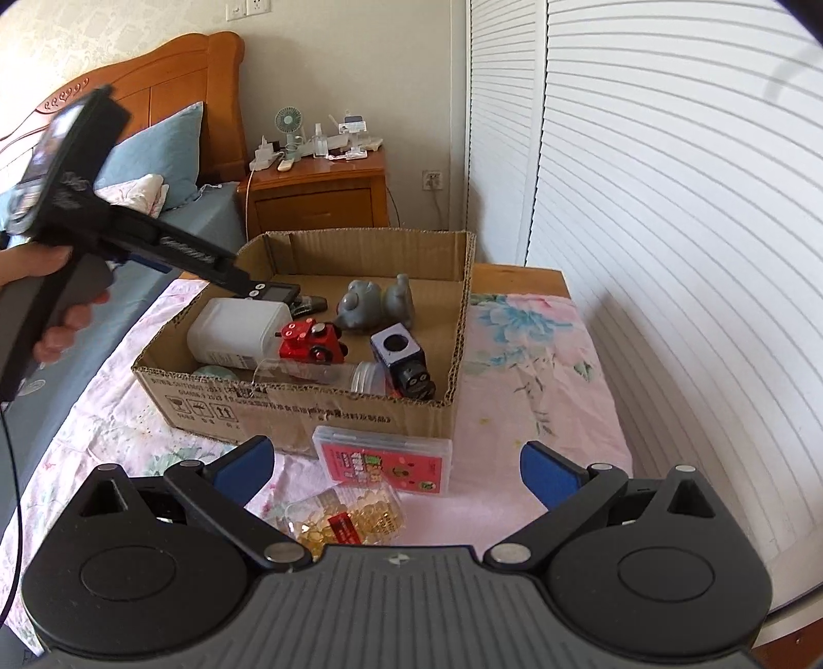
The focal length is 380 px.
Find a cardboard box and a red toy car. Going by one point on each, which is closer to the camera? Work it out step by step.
Cardboard box: at (321, 261), depth ≈ 44.5 cm
Red toy car: at (309, 340), depth ≈ 28.4 cm
Depths: 28.4 < 44.5
Closer: red toy car
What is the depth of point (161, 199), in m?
0.955
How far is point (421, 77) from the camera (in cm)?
118.7
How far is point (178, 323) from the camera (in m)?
0.308
